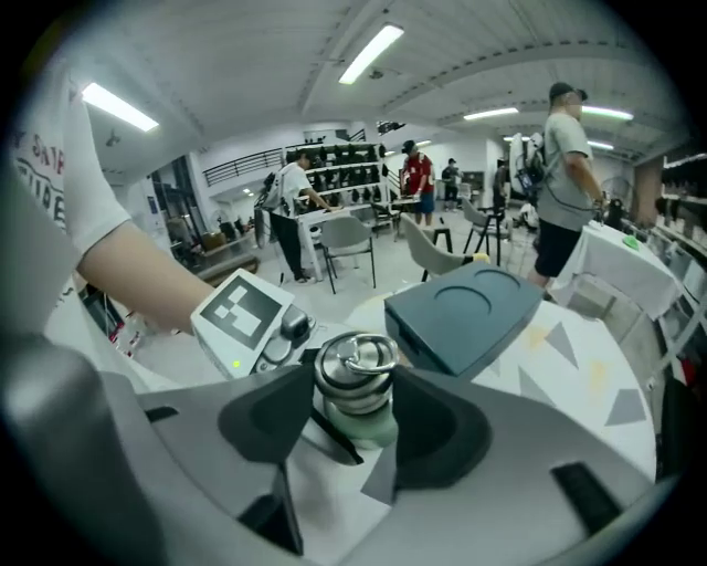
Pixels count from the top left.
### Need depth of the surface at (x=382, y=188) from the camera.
333.9cm

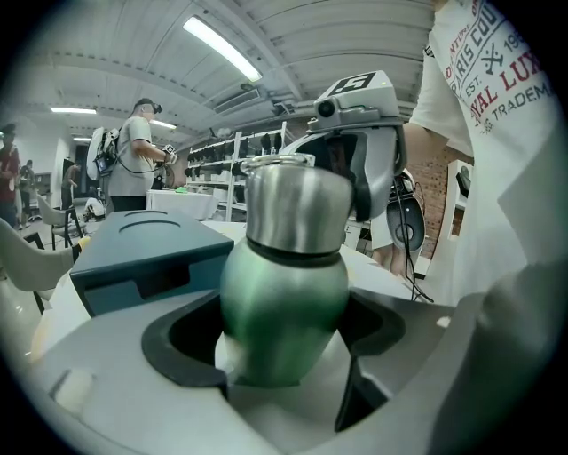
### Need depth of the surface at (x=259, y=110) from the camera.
230.0cm

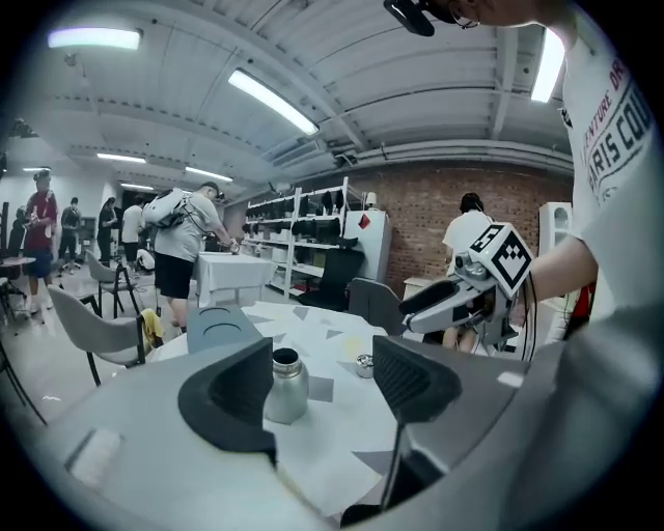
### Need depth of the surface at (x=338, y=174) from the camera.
295.5cm

